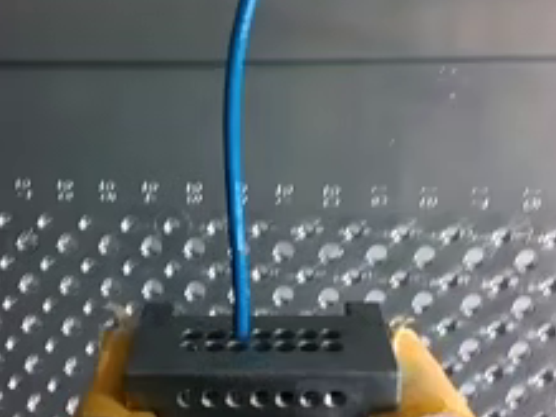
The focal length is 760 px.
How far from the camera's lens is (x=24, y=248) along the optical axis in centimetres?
34.7

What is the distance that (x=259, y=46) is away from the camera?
31.7cm

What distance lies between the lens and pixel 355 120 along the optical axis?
0.316 meters

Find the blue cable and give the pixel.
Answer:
(238,142)

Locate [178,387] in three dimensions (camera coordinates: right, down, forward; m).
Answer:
(-0.015, 0.028, 0.116)

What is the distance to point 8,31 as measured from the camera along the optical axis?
33.2cm

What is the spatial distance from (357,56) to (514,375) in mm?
148

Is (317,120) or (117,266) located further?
(117,266)

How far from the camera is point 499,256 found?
1.037 feet

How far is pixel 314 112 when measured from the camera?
1.042 ft

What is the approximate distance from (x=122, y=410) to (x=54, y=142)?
0.242m

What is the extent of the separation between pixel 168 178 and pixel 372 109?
3.63 inches

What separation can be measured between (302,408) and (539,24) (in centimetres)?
23.1

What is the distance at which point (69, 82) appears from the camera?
0.331 metres

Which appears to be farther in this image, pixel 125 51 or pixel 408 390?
pixel 125 51

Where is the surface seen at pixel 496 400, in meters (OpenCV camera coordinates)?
(0.093, 0.082, 0.326)

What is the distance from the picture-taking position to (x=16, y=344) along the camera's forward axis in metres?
0.357

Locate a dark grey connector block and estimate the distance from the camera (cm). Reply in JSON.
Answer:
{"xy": [261, 350], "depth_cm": 12.3}
